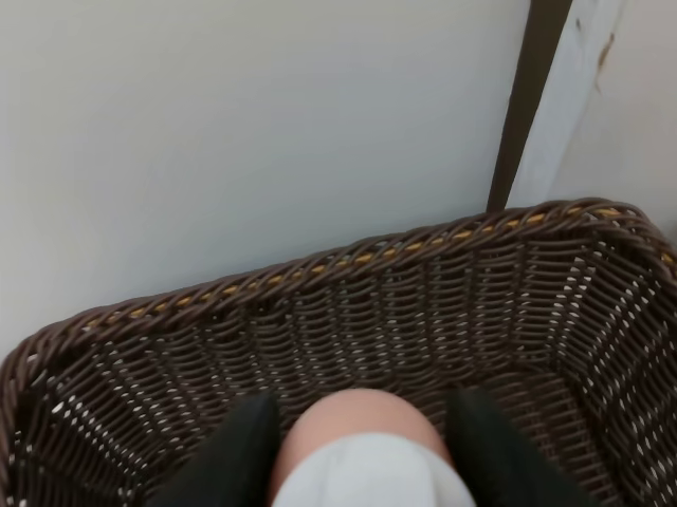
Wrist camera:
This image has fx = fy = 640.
The distance from the camera to the point at column 501, row 174 comes out to 0.328 m.
The point at column 508, row 408 is at a depth of 0.337 m.
The actual distance between the point at column 508, row 408 and the point at column 146, row 286 is close to 0.200 m.
The Euclidean distance from the point at column 70, row 61 to the point at column 243, row 89 measures 0.062 m.
